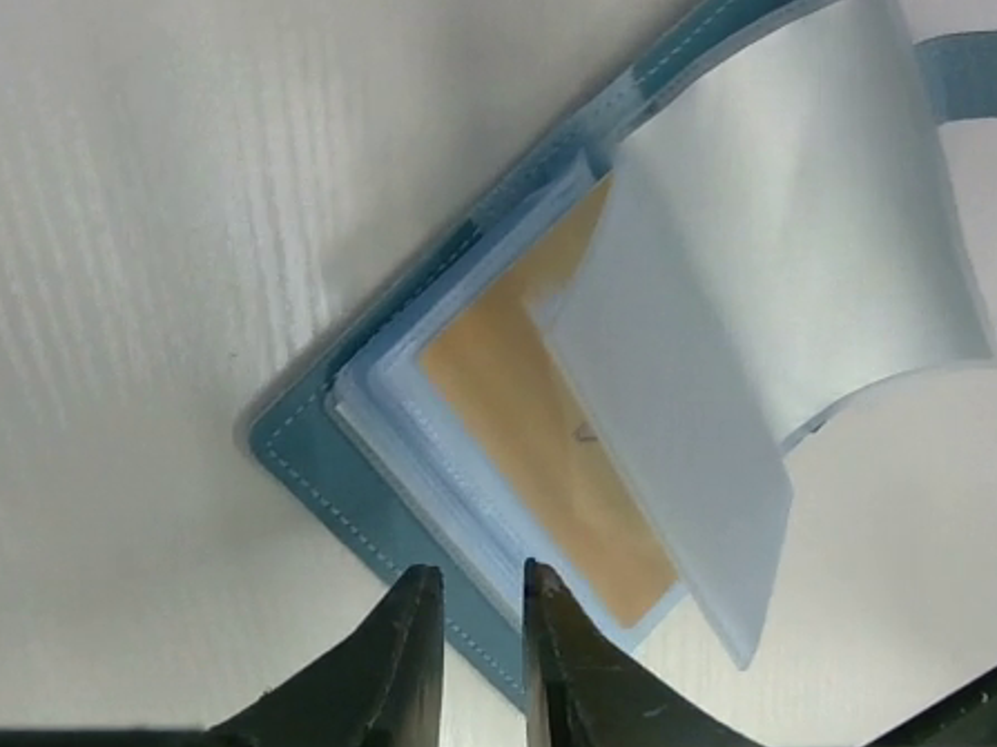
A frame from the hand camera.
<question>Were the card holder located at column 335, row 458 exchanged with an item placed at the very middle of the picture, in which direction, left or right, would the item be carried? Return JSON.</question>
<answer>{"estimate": "left"}</answer>
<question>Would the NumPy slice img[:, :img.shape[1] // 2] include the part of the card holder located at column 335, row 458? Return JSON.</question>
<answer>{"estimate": "yes"}</answer>
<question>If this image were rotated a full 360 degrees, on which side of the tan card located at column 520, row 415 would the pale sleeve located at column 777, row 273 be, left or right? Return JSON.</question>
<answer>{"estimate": "right"}</answer>
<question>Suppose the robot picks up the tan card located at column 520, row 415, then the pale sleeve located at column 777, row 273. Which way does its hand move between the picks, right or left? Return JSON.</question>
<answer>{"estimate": "right"}</answer>
